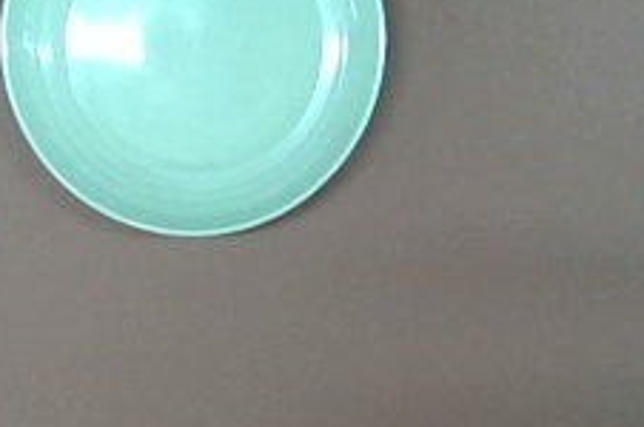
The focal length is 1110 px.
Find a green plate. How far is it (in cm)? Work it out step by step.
Position in the image: (192, 29)
Edge pixels: (1, 39), (383, 39)
Apparent size = 383 - 1 = 382 px
Real size ≈ 19.7 cm
Distance = focal length * real size / apparent size = 1110 * 19.7 / 382 = 57.2 cm
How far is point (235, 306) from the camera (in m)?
0.618
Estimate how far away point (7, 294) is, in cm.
62.0
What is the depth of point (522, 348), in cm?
61.9
